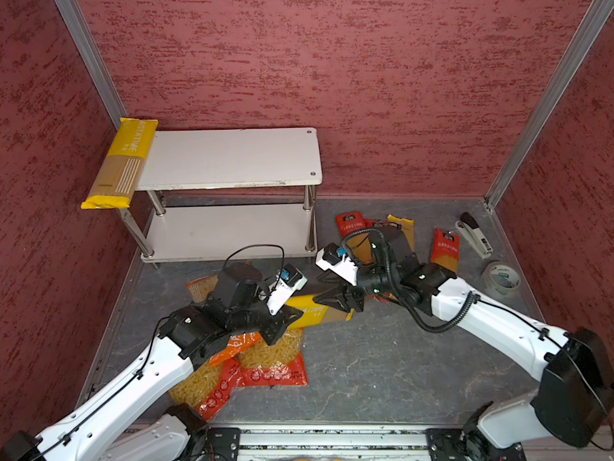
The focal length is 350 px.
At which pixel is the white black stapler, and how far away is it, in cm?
(465, 224), 111.7 cm
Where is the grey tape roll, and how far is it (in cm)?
(501, 279), 103.0 cm
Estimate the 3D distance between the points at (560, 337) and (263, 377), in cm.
59.8
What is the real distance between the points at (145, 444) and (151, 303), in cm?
48.0
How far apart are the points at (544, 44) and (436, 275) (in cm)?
70.2
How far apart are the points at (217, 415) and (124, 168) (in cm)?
58.2
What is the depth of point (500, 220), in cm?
124.4
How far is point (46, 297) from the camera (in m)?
0.75
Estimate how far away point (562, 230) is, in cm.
93.1
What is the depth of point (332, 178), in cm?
119.8
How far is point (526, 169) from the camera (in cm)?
109.3
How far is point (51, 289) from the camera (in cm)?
76.5
